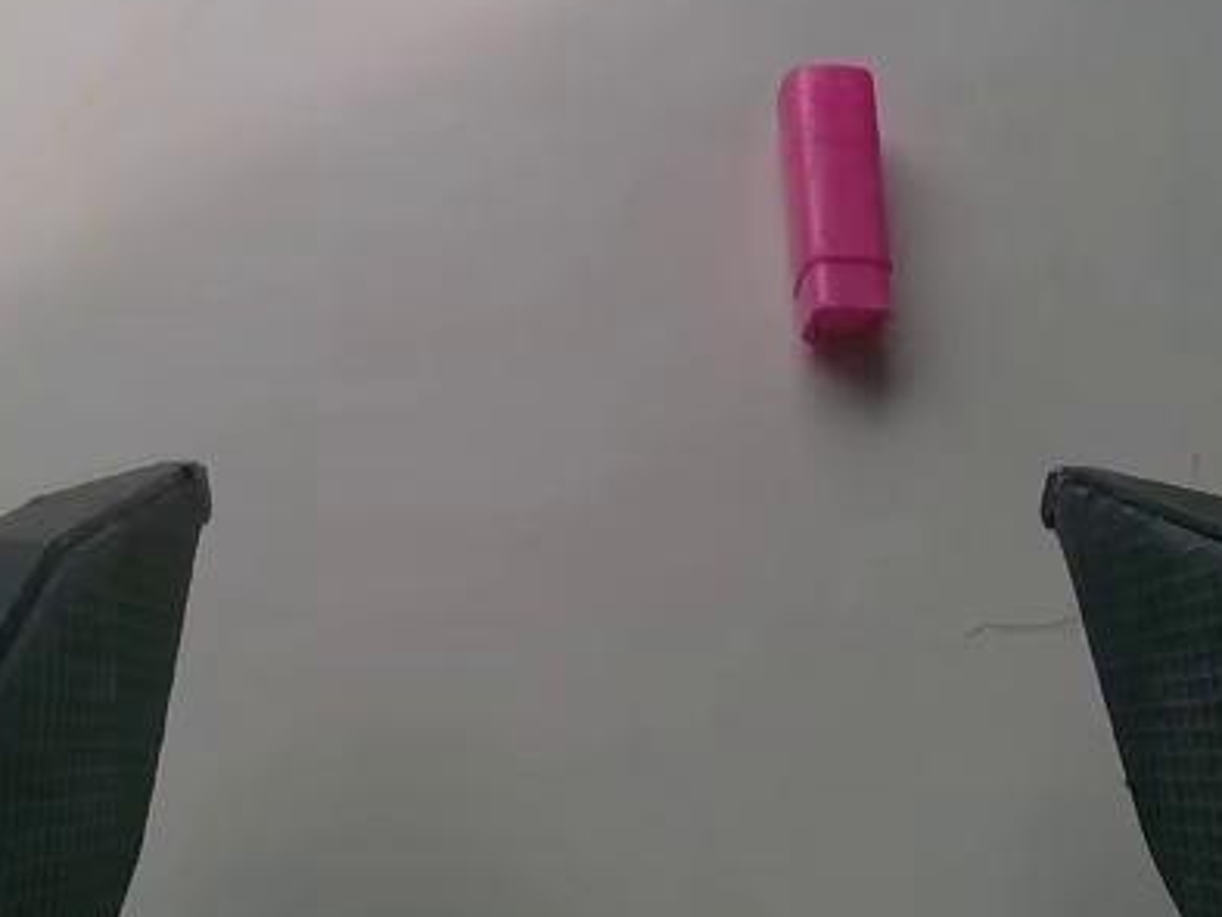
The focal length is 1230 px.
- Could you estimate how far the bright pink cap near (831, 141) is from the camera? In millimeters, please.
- Somewhere near 138 mm.
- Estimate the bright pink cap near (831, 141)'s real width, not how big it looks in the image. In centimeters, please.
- The bright pink cap near (831, 141): about 1 cm.
